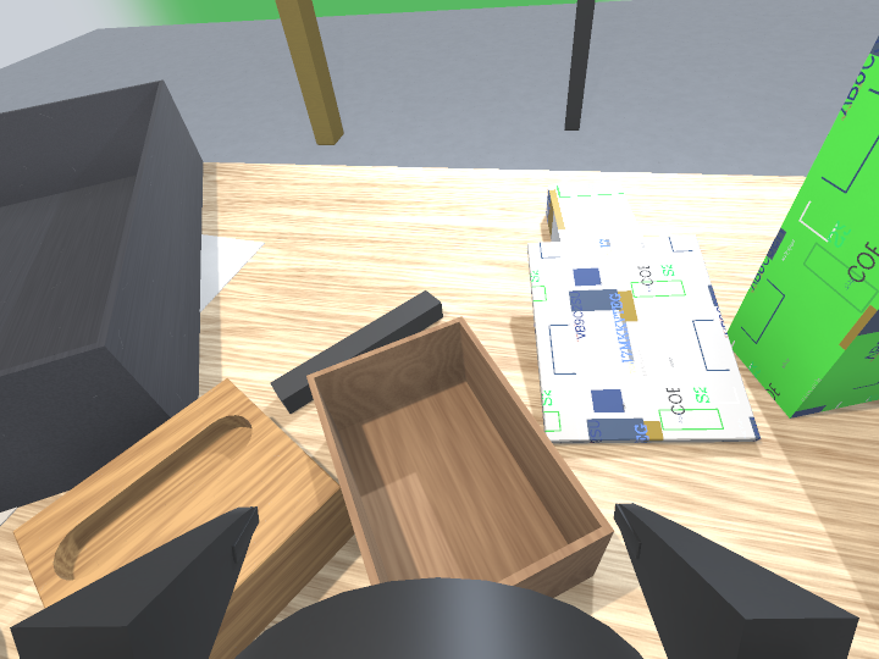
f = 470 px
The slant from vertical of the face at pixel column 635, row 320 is 75 degrees.
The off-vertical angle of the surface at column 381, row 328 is 90 degrees.
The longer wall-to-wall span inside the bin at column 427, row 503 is 10.8 centimeters.
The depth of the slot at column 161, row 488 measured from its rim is 1.0 centimeters.
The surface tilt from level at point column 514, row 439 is 90 degrees.
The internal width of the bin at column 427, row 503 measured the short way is 7.2 centimeters.
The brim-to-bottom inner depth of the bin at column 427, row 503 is 4.4 centimeters.
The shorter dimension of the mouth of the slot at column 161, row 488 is 2.3 centimeters.
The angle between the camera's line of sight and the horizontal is 46 degrees.
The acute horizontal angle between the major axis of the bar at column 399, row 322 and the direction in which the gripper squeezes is 38 degrees.
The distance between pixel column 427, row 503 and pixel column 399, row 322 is 10.7 centimeters.
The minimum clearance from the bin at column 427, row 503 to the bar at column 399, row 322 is 2.6 centimeters.
